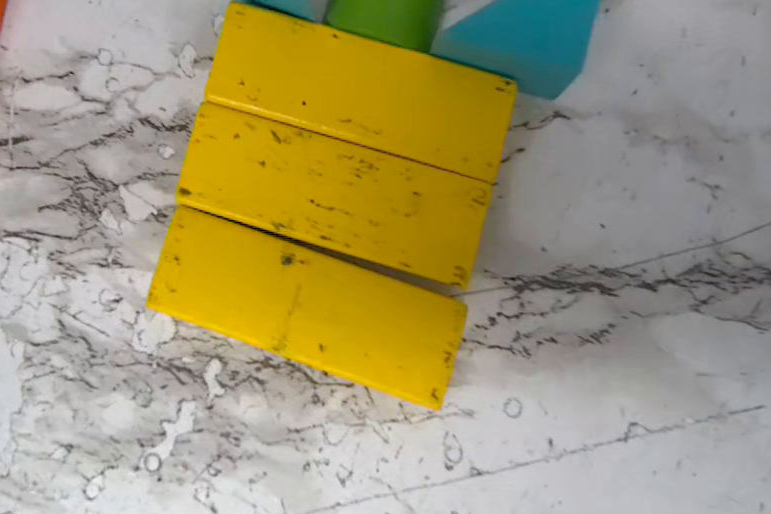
Prompt: Give the 3D coordinates of the yellow bar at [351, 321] relative to the camera origin, in metres, with the axis convention x right, y down, z forward.
Response: (-0.004, 0.028, 0.196)

